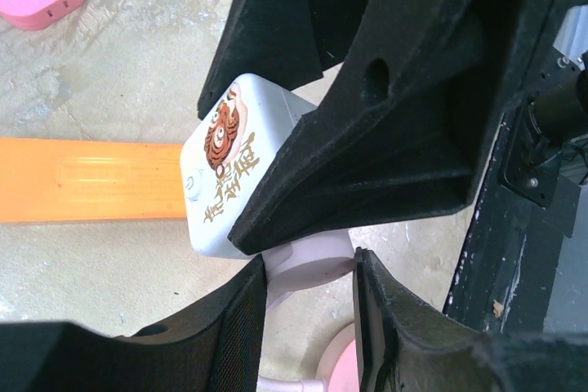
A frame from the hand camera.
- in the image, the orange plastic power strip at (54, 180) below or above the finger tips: above
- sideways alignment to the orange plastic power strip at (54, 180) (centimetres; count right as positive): -16.1
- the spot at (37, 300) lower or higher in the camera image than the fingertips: lower
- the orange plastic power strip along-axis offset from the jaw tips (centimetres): 6.7
